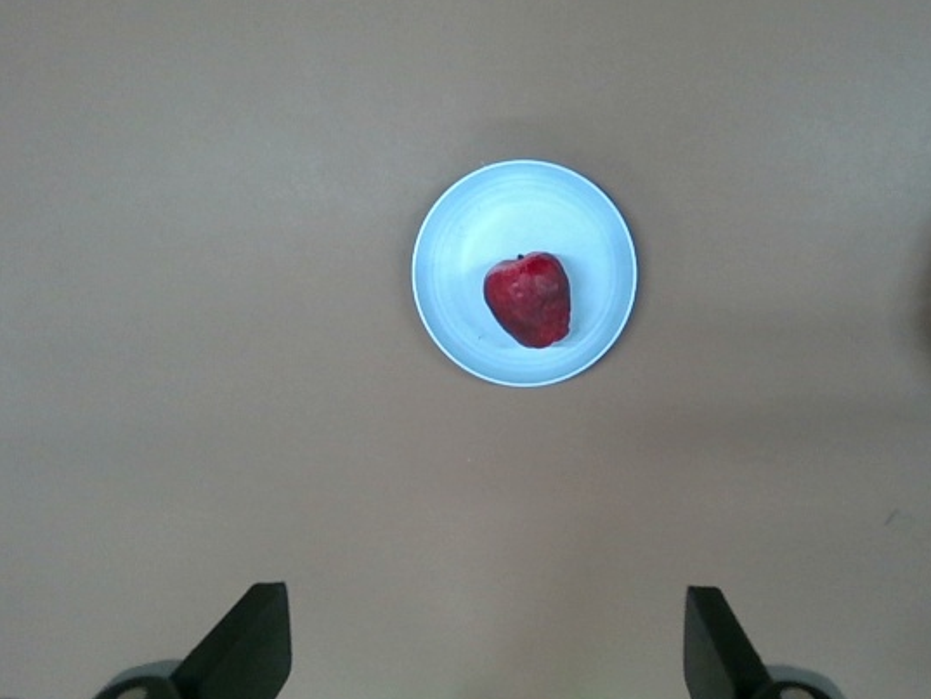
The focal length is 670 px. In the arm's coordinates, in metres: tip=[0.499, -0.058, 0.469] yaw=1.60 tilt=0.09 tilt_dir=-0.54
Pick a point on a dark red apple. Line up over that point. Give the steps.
Dark red apple: at (526, 287)
Spot straight below the gripper: (542, 357)
Gap right in the image ≈ -0.012 m
Gap up in the image ≈ 0.066 m
Image right, in the arm's axes = (cos(yaw), sin(yaw)) = (cos(1.60), sin(1.60)) = (-0.029, 1.000)
Image up, in the arm's axes = (-sin(yaw), cos(yaw)) = (-1.000, -0.029)
Move = gap right * image right + gap up * image up = -0.012 * (-0.029, 1.000) + 0.066 * (-1.000, -0.029) = (-0.066, -0.014) m
Goal = tip + move = (0.499, -0.058) + (-0.066, -0.014) = (0.433, -0.072) m
Length of the move = sqrt((-0.066)^2 + (-0.014)^2) = 0.067 m
Lined up before the move (within 0.02 m)? 0.067 >= 0.02, so no
